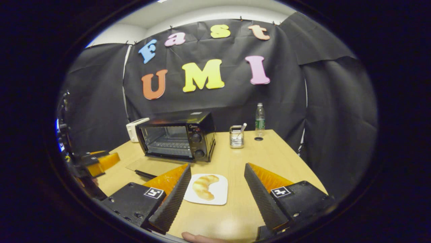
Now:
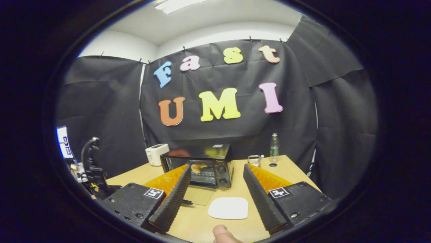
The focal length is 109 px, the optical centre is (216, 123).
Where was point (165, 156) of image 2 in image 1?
[140, 126]
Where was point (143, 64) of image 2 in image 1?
[129, 45]
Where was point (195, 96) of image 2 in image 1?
[178, 67]
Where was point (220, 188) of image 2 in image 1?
[198, 163]
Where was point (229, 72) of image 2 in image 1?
[215, 45]
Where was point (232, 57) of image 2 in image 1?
[219, 32]
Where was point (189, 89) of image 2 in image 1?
[173, 62]
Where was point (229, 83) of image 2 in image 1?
[214, 55]
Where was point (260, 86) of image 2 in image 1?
[246, 58]
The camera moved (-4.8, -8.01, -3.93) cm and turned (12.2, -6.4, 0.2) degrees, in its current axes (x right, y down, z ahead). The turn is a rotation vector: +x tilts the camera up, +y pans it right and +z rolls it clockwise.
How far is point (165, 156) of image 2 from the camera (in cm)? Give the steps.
In image 1: (140, 126)
Lens distortion: too large to triangulate
Estimated depth ~ 49.0 cm
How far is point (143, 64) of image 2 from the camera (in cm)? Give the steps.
In image 1: (129, 45)
Lens distortion: too large to triangulate
Estimated depth ~ 122.3 cm
